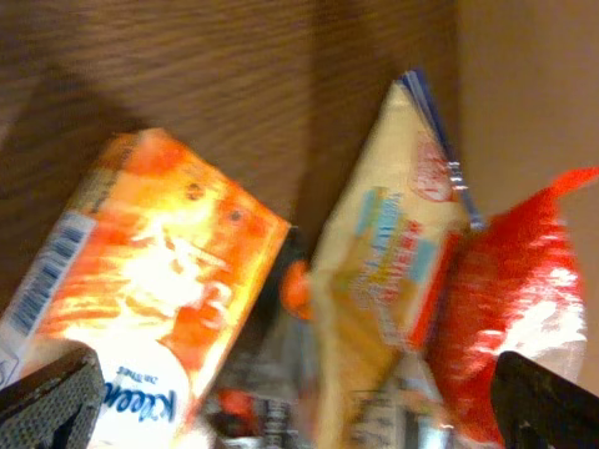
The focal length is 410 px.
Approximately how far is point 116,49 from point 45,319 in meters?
0.076

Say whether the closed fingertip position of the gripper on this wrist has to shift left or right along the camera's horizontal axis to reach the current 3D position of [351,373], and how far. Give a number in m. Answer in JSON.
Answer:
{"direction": "right", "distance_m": 0.020}

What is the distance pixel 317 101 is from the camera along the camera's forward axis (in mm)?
184

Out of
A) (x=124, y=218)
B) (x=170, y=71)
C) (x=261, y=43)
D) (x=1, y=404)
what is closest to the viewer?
(x=1, y=404)

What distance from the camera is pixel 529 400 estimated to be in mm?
81

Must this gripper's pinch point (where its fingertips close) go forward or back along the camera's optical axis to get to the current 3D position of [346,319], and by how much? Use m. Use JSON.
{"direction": "forward", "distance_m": 0.067}

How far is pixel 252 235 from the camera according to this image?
0.120 metres

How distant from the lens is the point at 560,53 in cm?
27.2

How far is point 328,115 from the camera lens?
0.191 metres

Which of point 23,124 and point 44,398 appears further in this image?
point 23,124

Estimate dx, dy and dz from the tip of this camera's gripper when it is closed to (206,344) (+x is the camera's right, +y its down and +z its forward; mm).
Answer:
(-24, -1, 16)

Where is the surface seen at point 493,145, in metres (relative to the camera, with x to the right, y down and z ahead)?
(0.153, -0.062, 0.319)

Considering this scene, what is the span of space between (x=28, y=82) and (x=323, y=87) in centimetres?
12.1

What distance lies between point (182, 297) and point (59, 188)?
0.146 feet

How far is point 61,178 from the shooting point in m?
0.108

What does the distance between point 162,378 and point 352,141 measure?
0.483ft

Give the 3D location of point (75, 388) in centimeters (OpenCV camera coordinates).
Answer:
(-4.7, 3.4, 8.3)

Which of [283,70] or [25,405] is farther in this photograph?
[283,70]

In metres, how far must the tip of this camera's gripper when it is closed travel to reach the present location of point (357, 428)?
0.059

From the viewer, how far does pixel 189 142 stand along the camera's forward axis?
0.136 meters

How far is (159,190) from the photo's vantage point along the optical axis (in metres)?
0.100

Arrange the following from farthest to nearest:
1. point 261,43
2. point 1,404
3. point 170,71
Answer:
point 261,43, point 170,71, point 1,404

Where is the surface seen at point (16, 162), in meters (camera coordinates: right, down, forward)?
(-0.071, -0.015, 0.099)

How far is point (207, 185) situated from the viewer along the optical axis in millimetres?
110

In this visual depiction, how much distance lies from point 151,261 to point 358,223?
0.115 metres

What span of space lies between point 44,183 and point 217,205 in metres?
0.045

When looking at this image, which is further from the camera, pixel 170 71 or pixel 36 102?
pixel 170 71
